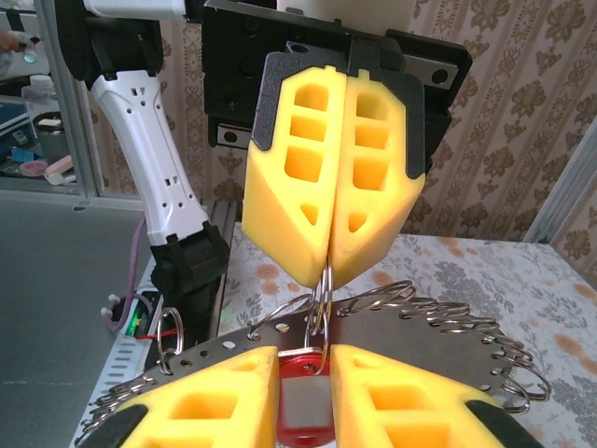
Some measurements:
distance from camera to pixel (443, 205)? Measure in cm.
Roughly 83.6 cm from the viewpoint.
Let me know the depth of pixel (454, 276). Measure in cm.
The camera is 68.2 cm from pixel (454, 276).
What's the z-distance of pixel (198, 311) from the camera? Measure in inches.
Roughly 19.1 in from the viewpoint.
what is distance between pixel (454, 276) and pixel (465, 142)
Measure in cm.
~28.1 cm
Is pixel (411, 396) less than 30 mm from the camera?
no
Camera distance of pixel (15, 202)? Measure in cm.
Around 69.3 cm.
